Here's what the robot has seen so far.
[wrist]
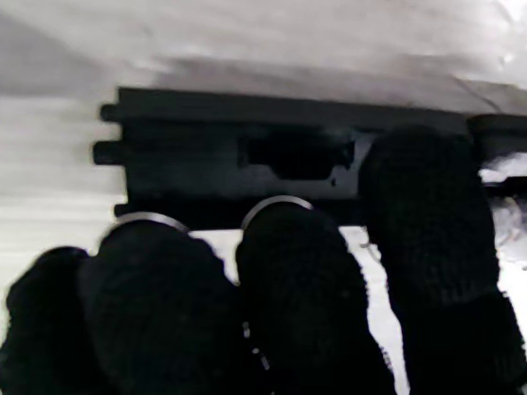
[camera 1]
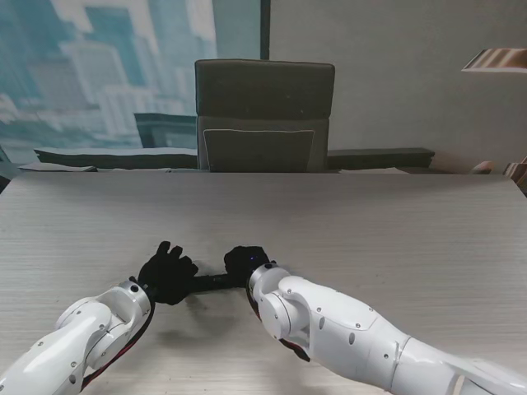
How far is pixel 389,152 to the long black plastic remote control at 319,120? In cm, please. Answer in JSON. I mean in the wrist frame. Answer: {"answer_cm": 1.5}
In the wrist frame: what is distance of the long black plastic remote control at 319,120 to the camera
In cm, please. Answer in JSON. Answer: {"answer_cm": 8.2}
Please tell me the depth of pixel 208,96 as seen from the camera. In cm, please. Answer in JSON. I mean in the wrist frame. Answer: {"answer_cm": 8.1}
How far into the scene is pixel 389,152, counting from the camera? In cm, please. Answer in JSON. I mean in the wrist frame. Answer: {"answer_cm": 7.1}
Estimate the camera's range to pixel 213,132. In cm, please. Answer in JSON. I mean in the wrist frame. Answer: {"answer_cm": 8.0}
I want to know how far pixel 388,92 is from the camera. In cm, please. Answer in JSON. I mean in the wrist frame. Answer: {"answer_cm": 8.6}
